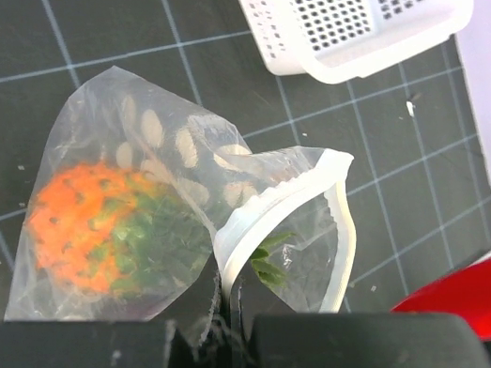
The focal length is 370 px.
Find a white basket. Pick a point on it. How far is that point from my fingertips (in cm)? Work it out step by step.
Where the fingertips would meet: pixel (229, 258), depth ~ 14.9 cm
White basket: pixel (335, 33), depth ~ 45.3 cm
Ahead = object depth - fingertip depth = 45.3 - 14.9 = 30.4 cm
Right of the fingertips ~ 12.5 cm
Down from the fingertips ~ -24.1 cm
Total distance = sqrt(ahead**2 + right**2 + down**2) = sqrt(30.4**2 + 12.5**2 + (-24.1)**2) = 40.8 cm
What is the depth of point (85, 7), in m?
0.333
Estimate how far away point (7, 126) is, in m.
0.305
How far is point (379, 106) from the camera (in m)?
0.494
